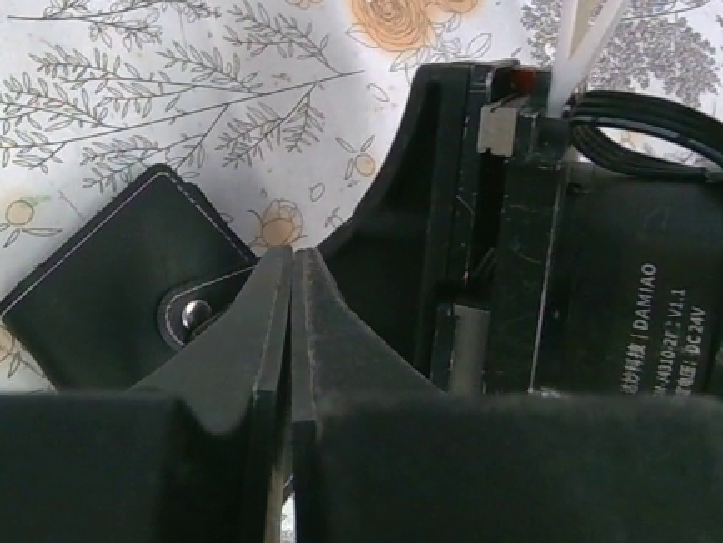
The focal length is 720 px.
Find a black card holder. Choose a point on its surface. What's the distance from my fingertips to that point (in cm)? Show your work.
Where the fingertips would meet: pixel (294, 264), depth ≈ 14.9 cm
Black card holder: pixel (157, 254), depth ≈ 22.7 cm
Forward = object depth - fingertip depth = 22.7 - 14.9 = 7.8 cm
Right of the fingertips ≈ -4.5 cm
Down from the fingertips ≈ 0.7 cm
Total distance = √(forward² + right² + down²) = √(7.8² + (-4.5)² + 0.7²) = 9.0 cm
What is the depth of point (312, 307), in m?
0.109
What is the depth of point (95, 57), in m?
0.255
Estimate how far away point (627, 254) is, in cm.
14.5
